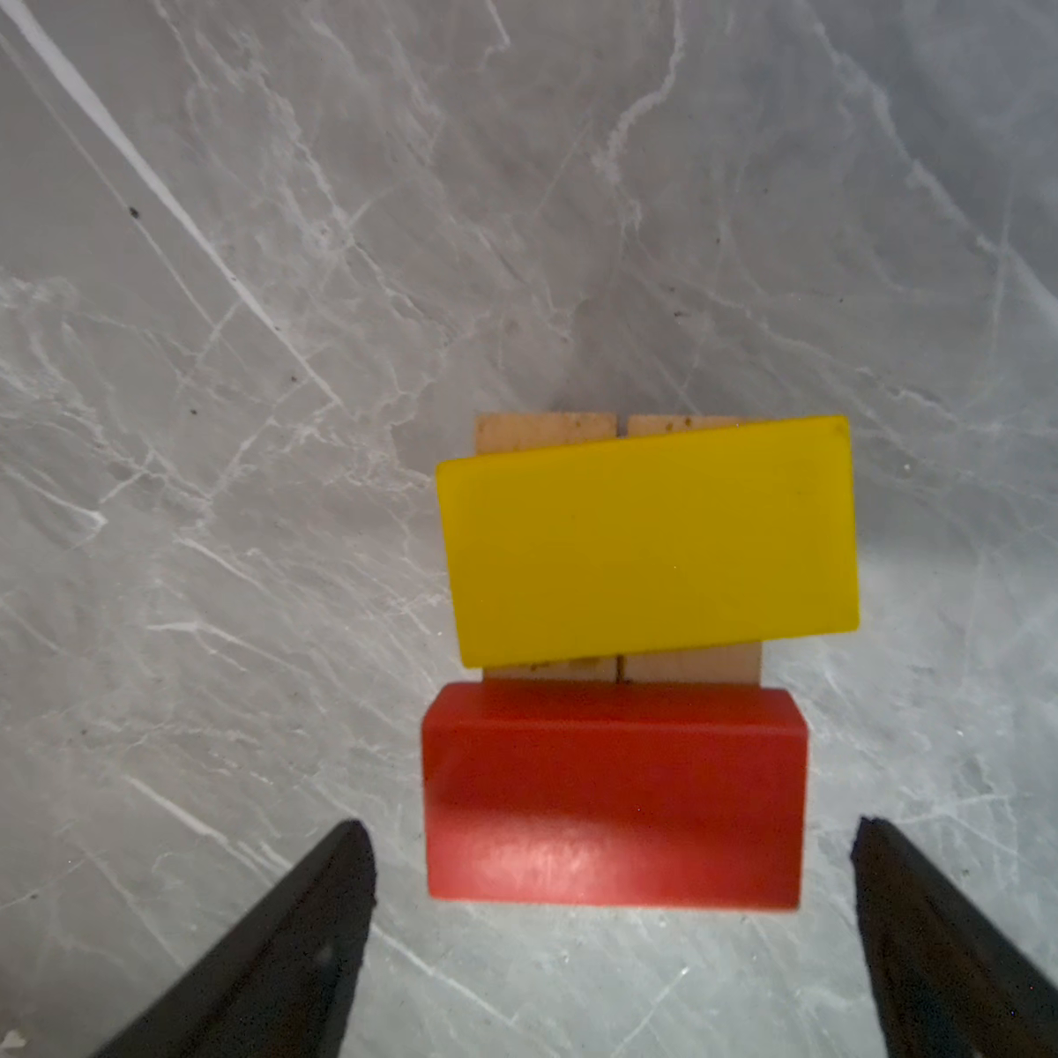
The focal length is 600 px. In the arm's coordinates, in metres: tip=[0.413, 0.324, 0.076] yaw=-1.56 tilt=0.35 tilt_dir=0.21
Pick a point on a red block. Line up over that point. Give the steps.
Red block: at (622, 795)
Spot straight below the gripper: (605, 852)
Offset right in the picture ≈ 0.003 m
Offset up in the picture ≈ 0.010 m
Picture right, in the arm's axes = (cos(yaw), sin(yaw)) = (cos(-1.56), sin(-1.56)) = (0.011, -1.000)
Picture up, in the arm's axes = (-sin(yaw), cos(yaw)) = (1.000, 0.011)
Move = offset right × picture right + offset up × picture up = 0.003 × (0.011, -1.000) + 0.010 × (1.000, 0.011) = (0.010, -0.003) m
Target = tip + move = (0.413, 0.324) + (0.010, -0.003) = (0.423, 0.321) m
Distance to move = √(0.010² + (-0.003)²) = 0.010 m
Lined up before moving (within 0.02 m)? 0.010 < 0.02, so yes
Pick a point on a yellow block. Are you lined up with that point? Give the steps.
Yellow block: at (669, 541)
Spot straight below the gripper: (605, 852)
Offset right in the picture ≈ 0.010 m
Offset up in the picture ≈ 0.047 m
Picture right, in the arm's axes = (cos(yaw), sin(yaw)) = (cos(-1.56), sin(-1.56)) = (0.011, -1.000)
Picture up, in the arm's axes = (-sin(yaw), cos(yaw)) = (1.000, 0.011)
Move = offset right × picture right + offset up × picture up = 0.010 × (0.011, -1.000) + 0.047 × (1.000, 0.011) = (0.047, -0.009) m
Target = tip + move = (0.413, 0.324) + (0.047, -0.009) = (0.460, 0.315) m
Distance to move = √(0.047² + (-0.009)²) = 0.048 m
Lined up (within 0.02 m)? 0.048 ≥ 0.02, so no
